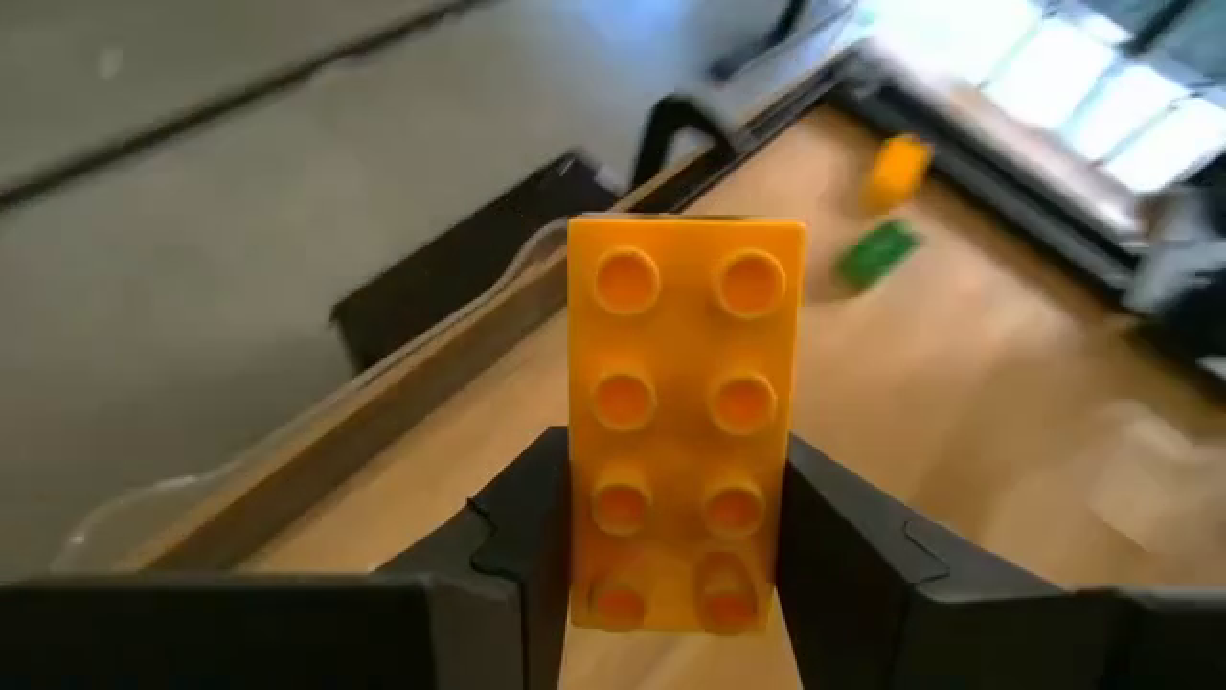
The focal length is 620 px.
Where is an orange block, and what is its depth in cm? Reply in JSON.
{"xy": [682, 290], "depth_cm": 8.2}
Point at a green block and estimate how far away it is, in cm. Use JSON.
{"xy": [870, 259], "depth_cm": 45.0}
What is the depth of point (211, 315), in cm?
125.3
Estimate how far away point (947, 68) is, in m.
0.603
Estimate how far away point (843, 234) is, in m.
0.481
